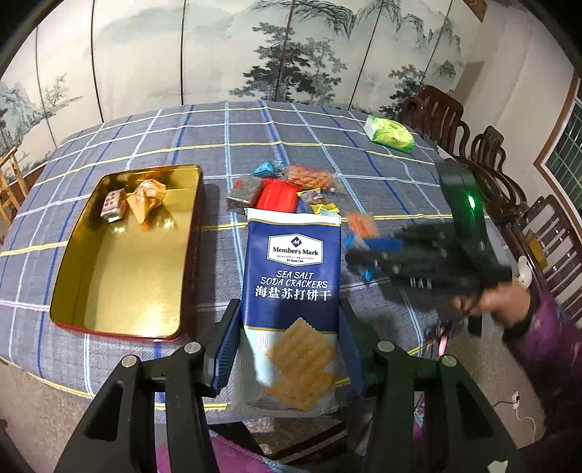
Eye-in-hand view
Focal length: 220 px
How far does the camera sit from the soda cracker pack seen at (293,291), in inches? Approx. 4.2 in
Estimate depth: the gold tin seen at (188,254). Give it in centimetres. Approx. 21.0 cm
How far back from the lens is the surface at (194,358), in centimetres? Approx. 6.8 cm
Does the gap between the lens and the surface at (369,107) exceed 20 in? Yes
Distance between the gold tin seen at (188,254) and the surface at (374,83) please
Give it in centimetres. Approx. 148.6 cm
